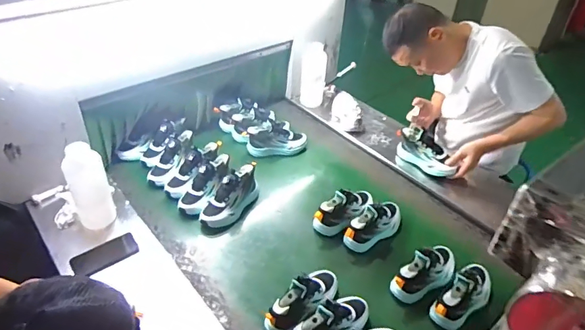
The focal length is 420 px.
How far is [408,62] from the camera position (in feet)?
4.566

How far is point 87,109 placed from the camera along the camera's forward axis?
121.3 cm

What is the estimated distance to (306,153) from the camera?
1.529 m

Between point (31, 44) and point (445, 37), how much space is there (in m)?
1.184

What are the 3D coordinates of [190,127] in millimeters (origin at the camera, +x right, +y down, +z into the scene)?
(-365, -134, 1493)

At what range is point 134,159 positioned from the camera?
140.2 cm

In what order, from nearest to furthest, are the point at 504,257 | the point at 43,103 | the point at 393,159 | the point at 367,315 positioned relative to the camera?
the point at 504,257, the point at 367,315, the point at 43,103, the point at 393,159

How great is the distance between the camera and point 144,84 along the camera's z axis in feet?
4.359

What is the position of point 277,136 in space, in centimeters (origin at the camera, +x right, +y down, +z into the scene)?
(-5.3, -10.0, 147.0)

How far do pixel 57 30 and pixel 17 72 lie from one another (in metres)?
0.140

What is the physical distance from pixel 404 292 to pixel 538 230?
2.330 feet

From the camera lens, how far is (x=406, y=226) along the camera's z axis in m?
1.267

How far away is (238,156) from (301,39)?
1.752ft

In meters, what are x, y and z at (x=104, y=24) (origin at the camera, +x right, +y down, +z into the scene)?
(-0.514, -0.383, 1.126)

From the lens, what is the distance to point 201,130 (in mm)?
1541

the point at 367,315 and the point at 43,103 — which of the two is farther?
the point at 43,103

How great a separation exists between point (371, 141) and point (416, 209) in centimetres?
34.2

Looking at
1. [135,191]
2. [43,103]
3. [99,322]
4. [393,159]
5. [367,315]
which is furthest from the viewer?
[393,159]

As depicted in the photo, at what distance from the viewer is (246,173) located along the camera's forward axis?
1.279m

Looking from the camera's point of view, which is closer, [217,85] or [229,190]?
[229,190]

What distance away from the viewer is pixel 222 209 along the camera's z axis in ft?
3.987

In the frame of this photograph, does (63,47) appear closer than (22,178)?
Yes

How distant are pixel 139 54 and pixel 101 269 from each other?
631 millimetres
